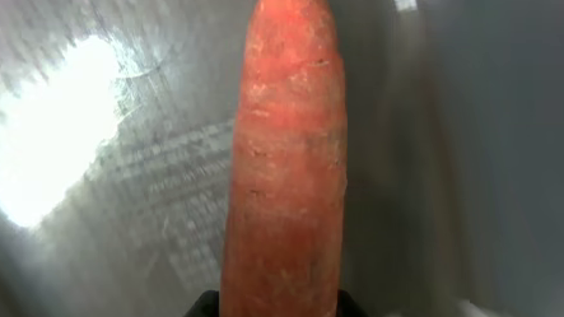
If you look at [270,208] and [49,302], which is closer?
[270,208]

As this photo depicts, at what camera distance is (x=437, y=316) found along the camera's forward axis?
114mm

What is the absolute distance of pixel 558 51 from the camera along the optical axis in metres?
0.091

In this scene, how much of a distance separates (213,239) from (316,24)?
0.056 meters

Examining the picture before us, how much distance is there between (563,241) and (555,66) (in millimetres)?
46

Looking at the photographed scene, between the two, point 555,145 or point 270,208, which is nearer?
point 270,208

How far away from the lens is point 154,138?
0.091 m

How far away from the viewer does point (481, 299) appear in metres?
0.113

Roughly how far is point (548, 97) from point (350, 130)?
4.5cm

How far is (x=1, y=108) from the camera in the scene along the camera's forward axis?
0.087 m

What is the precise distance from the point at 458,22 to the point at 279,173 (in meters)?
0.051

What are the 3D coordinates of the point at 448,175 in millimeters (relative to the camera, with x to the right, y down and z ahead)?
(39, 4, 99)

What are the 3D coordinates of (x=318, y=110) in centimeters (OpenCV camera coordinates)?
(0.6, -0.8, 7.3)

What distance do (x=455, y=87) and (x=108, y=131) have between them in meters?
0.077

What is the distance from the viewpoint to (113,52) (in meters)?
0.084

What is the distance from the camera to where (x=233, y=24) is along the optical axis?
0.084 metres

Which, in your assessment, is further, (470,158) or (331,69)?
(470,158)

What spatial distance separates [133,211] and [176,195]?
11 mm

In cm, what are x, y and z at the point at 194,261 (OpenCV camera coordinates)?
(-2.2, 2.6, 10.2)

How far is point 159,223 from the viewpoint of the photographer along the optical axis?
0.322ft

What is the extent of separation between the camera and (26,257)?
0.325ft
